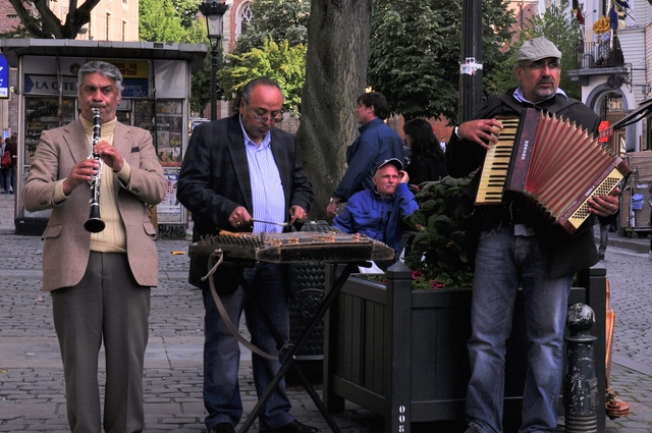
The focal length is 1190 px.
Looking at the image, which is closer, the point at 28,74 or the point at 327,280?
the point at 327,280

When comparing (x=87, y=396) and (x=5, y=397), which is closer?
(x=87, y=396)

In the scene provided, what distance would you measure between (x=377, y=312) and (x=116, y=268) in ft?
4.63

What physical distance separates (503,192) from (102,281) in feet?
6.29

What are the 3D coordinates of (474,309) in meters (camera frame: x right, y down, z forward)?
(0.74, 0.46, 5.92)

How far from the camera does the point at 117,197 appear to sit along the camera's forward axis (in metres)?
5.49

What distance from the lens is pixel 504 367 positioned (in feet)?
20.1

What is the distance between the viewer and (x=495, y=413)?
597cm

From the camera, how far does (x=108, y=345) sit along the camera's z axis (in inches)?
218

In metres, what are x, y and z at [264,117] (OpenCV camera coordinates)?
(-0.31, -0.50, 5.98)

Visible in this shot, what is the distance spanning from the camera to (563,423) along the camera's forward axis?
20.5ft

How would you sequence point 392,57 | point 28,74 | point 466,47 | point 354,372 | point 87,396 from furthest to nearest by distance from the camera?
point 392,57 > point 28,74 > point 466,47 > point 354,372 > point 87,396

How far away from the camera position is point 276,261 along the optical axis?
5.23 m

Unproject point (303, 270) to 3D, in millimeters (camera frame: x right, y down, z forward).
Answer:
(-140, 331, 7351)

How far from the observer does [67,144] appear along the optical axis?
18.3 ft

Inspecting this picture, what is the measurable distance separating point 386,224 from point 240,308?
1.38m

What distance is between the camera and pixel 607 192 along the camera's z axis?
557 cm

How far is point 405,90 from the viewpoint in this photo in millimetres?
51333

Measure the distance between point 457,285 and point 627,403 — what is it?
52.3 inches

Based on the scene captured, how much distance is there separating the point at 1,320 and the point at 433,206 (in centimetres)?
522

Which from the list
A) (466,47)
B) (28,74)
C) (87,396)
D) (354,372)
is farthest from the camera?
(28,74)

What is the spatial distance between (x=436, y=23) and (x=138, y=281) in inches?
1846

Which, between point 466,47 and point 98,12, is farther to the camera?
point 98,12
